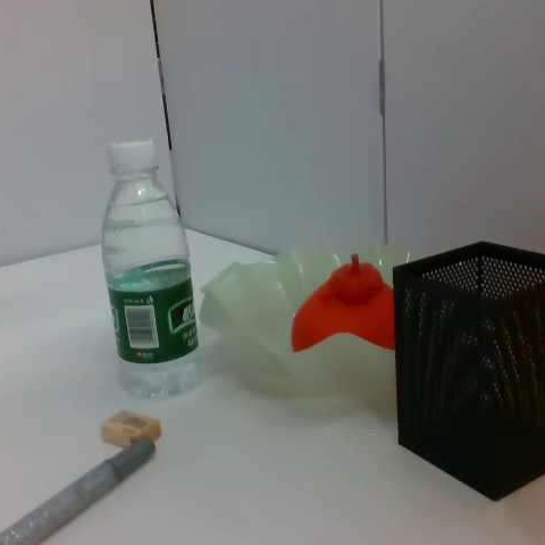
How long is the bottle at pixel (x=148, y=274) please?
17.8 centimeters
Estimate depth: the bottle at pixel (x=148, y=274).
46.1 centimeters
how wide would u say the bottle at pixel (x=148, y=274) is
5.8 centimeters
